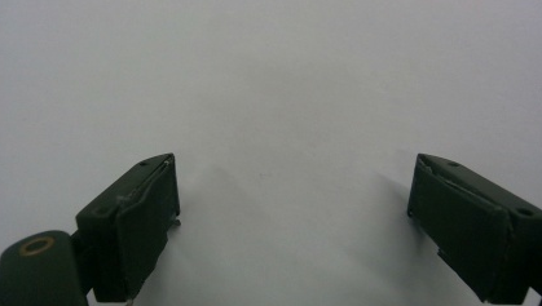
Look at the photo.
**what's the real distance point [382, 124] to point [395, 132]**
In the real scene, point [382, 124] and point [395, 132] are separated by 0.6 cm, point to point.

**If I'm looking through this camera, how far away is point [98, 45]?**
Point [98, 45] appears at a camera distance of 14.2 cm.

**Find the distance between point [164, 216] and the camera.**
The distance from the camera to point [164, 216] comes out to 7.9 cm.

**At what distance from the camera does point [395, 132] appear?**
From where the picture was taken, point [395, 132] is about 11.9 cm away.

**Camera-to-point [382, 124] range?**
The depth of point [382, 124] is 12.1 cm.

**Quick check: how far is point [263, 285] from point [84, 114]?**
In the real scene, point [263, 285] and point [84, 114] are separated by 10.4 cm, point to point.

